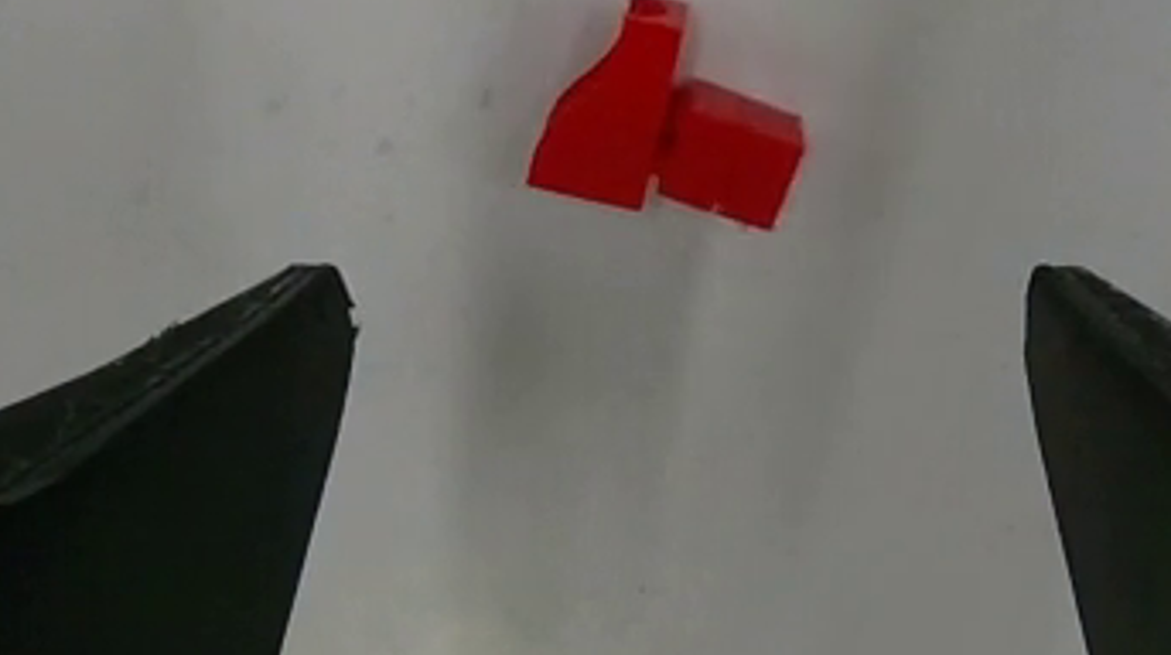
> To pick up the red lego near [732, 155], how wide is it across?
2.1 cm.
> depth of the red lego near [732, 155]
21.1 cm.
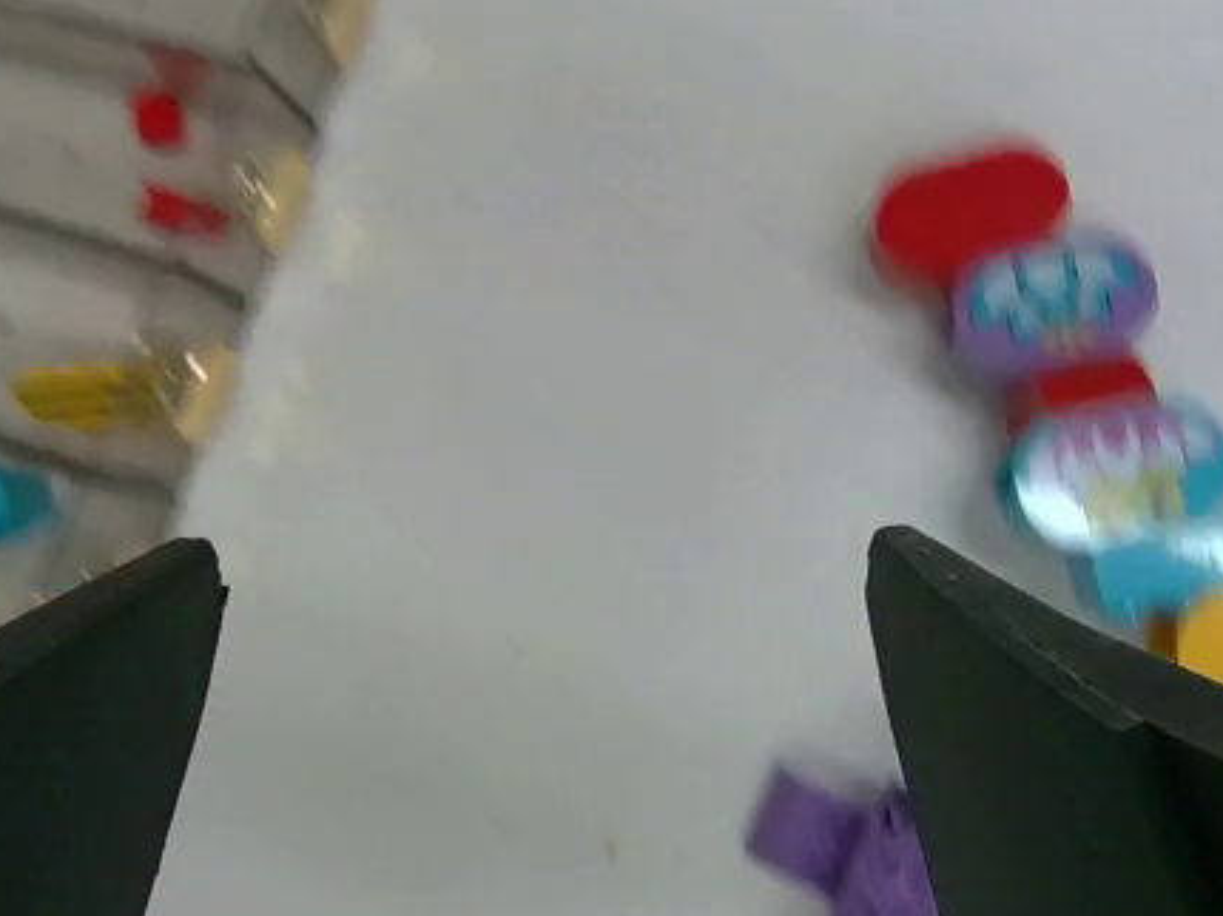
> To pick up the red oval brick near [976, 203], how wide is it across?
3.4 cm.
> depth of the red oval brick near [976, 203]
36.6 cm.
